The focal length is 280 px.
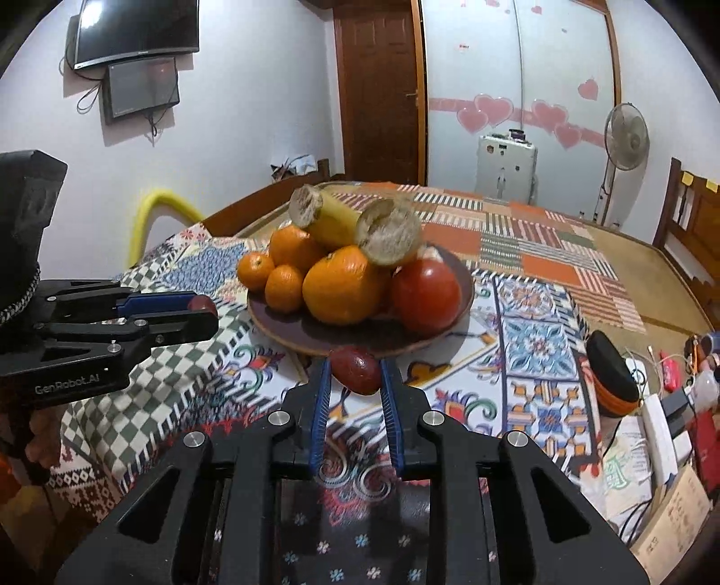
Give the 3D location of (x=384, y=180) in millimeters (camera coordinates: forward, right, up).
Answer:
(2656, 338, 1215)

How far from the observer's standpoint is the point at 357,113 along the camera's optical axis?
233.2 cm

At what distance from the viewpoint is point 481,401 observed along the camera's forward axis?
6.18 inches

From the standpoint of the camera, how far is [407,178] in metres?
2.539

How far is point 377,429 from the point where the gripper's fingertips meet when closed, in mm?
46

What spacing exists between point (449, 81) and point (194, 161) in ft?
5.718

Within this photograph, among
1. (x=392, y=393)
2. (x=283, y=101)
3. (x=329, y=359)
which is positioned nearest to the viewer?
(x=392, y=393)

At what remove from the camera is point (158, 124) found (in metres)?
0.910

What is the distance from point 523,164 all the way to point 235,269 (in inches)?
64.89

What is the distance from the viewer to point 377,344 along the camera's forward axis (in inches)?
7.25

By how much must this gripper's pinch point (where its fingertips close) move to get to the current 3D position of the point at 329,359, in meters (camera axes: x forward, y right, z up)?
(-0.007, -0.011, 0.010)

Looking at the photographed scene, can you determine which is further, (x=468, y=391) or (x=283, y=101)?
(x=283, y=101)

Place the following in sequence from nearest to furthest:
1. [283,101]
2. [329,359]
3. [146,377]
[329,359] < [146,377] < [283,101]

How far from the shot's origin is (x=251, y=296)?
0.226 metres

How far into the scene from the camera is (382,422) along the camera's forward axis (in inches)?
6.01

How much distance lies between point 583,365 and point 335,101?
2991mm

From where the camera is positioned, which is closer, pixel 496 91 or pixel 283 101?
pixel 496 91

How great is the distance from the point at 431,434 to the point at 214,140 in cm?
174.5

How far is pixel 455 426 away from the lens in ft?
0.243

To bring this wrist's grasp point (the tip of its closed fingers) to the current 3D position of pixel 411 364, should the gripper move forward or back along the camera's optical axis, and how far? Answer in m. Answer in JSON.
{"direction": "forward", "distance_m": 0.059}

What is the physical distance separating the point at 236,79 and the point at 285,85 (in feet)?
1.826

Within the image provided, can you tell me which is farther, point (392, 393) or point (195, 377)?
point (195, 377)

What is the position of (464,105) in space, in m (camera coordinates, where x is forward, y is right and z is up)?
(1.495, 0.789, 1.358)

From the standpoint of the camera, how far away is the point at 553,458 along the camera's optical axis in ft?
0.370

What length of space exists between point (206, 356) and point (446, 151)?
2085 mm

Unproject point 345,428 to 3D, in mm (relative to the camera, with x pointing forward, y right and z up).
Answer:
(150, -3, -75)

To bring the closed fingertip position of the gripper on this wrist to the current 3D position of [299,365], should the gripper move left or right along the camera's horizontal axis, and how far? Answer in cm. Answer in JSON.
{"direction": "left", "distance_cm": 3.8}
